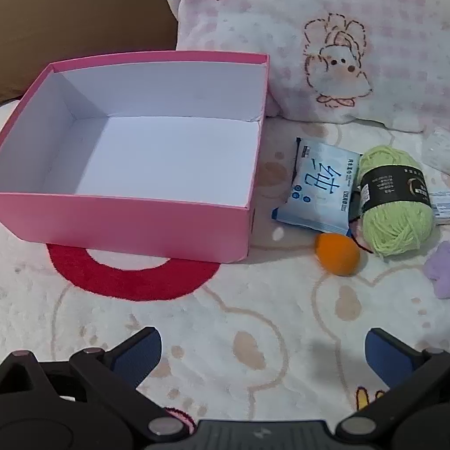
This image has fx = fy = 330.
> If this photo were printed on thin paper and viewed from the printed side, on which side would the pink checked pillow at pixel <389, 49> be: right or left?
right
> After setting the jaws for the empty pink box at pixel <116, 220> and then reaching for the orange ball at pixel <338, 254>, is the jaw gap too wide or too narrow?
too wide
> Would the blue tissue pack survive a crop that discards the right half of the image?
no
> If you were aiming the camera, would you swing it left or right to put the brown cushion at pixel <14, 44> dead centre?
left
